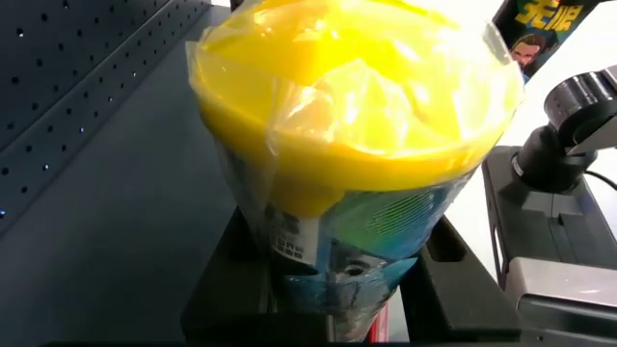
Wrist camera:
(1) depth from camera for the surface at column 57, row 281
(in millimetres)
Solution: 230 millimetres
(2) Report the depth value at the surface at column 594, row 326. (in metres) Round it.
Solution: 0.37 metres
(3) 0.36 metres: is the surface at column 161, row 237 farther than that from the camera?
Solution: no
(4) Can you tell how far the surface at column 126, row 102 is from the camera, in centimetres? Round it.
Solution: 36 centimetres
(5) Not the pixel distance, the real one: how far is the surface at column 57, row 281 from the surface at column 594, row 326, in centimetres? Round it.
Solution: 54 centimetres
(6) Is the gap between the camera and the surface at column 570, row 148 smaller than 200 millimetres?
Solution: no
